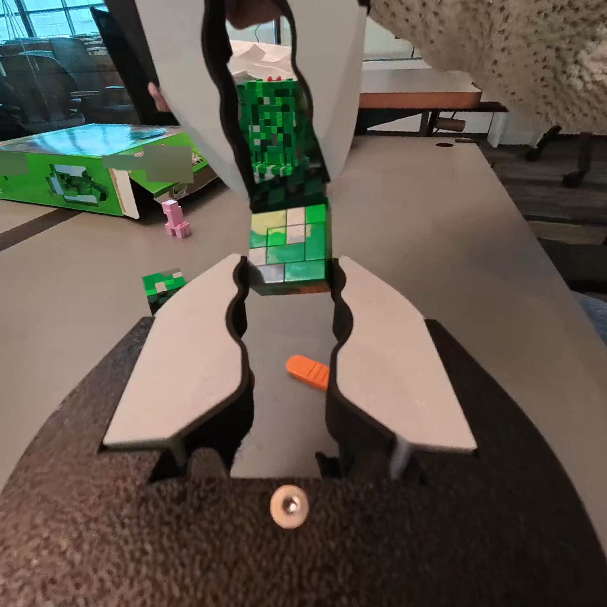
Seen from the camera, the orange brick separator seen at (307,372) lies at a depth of 206 mm.
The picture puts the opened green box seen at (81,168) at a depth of 380 mm.
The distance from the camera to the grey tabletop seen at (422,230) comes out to 372 mm.
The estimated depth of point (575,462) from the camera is 172 mm.
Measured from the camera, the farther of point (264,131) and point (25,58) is point (25,58).
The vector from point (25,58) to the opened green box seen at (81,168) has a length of 3706 mm.
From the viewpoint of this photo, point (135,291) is 283 mm away.
